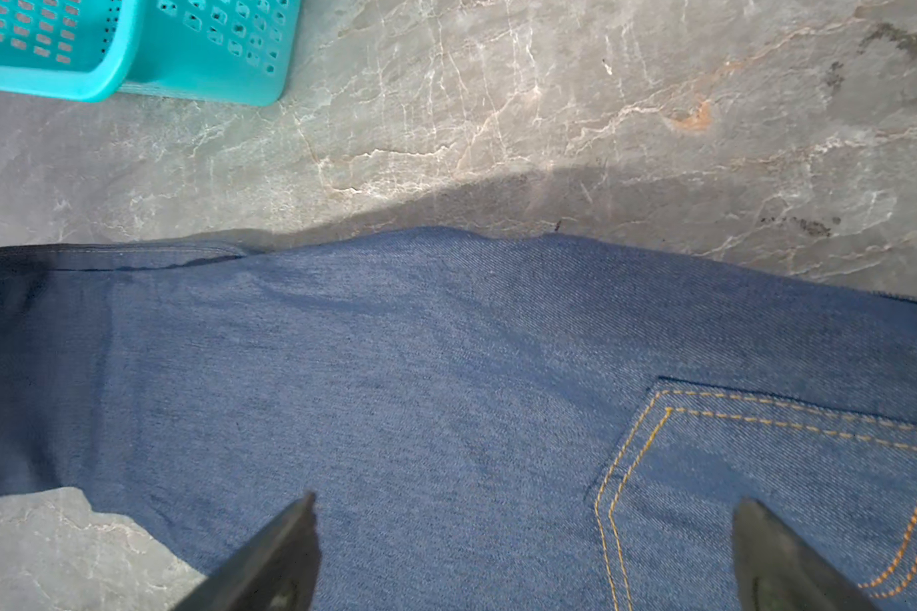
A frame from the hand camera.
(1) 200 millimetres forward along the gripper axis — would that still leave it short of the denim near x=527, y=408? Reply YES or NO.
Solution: NO
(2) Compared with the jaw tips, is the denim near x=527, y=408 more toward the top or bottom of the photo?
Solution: top
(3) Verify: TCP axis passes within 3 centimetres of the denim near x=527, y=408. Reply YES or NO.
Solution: NO
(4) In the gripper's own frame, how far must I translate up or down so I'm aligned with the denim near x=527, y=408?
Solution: down 64 millimetres
